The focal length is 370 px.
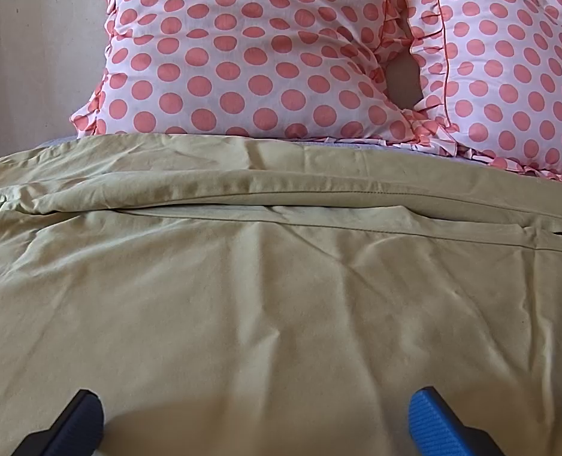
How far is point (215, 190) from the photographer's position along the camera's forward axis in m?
0.242

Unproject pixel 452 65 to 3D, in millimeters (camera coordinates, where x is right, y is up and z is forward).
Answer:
(260, 259, 481)

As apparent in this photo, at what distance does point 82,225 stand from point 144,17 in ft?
1.234

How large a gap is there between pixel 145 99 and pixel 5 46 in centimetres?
46.2

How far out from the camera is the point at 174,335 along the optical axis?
140 millimetres

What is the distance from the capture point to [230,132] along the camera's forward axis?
17.08 inches

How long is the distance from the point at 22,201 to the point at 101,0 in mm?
510

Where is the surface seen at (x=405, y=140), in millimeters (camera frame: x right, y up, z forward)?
(170, 124, 477)

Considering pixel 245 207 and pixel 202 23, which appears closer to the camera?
pixel 245 207

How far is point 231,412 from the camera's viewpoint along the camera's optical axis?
108 millimetres

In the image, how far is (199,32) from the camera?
17.17 inches

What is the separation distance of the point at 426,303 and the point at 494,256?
0.275 feet

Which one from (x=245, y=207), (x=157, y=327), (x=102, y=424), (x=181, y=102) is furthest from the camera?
(x=181, y=102)

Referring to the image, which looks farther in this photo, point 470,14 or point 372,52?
point 372,52

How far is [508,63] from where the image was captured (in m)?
0.415

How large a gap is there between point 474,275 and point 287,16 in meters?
0.436

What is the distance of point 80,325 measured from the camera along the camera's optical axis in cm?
14.0

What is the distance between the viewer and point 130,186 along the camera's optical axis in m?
0.235

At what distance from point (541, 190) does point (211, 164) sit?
14.29 inches

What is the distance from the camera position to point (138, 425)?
0.100 meters

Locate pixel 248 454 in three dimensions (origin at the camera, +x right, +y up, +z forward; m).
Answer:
(-0.009, -0.067, 0.094)

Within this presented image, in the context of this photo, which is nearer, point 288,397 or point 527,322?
point 288,397

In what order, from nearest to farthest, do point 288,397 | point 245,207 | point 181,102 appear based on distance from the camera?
point 288,397 < point 245,207 < point 181,102
